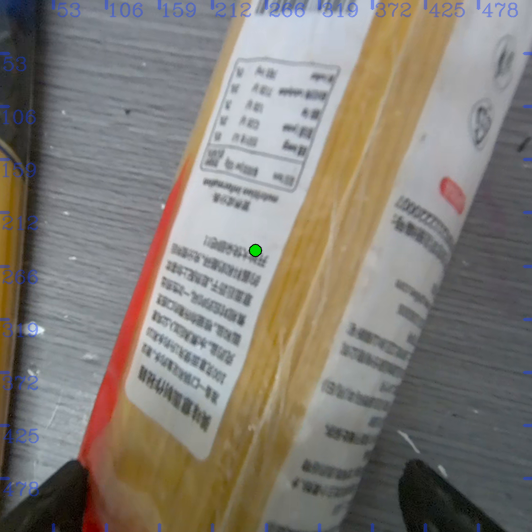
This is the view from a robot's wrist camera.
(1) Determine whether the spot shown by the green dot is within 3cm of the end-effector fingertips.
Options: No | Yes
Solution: No
